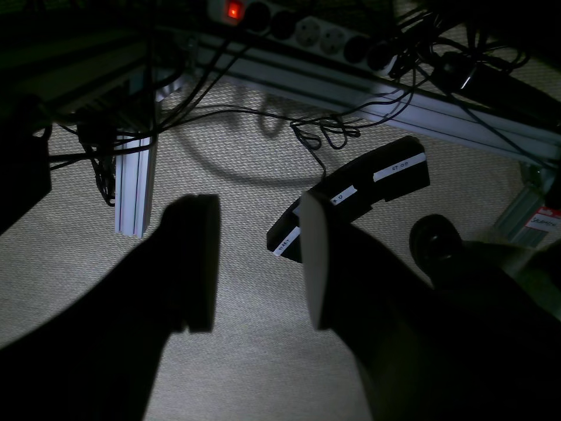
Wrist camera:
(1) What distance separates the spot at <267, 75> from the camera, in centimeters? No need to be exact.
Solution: 47 cm, roughly.
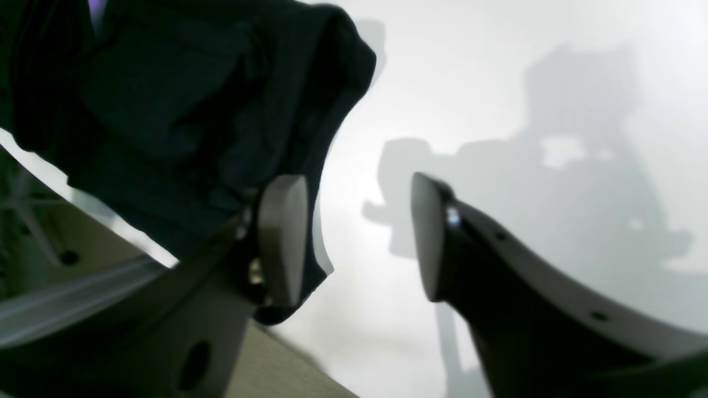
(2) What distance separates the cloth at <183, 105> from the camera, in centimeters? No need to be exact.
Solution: 22 cm, roughly.
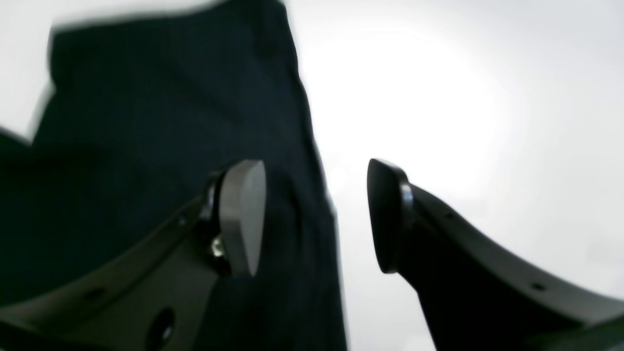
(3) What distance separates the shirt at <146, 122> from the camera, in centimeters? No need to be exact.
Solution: 20 cm, roughly.
